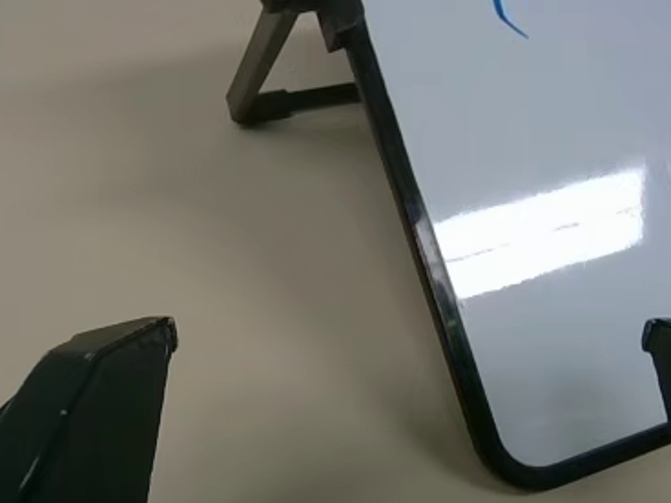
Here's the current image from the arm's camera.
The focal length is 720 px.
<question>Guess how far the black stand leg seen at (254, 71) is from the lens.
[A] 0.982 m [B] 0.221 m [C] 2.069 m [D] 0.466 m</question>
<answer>B</answer>
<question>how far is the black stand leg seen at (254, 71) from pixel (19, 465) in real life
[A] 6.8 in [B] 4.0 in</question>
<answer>A</answer>
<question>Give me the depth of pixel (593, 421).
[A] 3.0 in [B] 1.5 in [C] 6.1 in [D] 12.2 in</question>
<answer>C</answer>
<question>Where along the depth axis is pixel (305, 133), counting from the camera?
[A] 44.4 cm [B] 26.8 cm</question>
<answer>B</answer>
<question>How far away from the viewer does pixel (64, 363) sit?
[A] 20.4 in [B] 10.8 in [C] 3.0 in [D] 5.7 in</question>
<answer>C</answer>
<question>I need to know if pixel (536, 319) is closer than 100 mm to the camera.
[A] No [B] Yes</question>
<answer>A</answer>
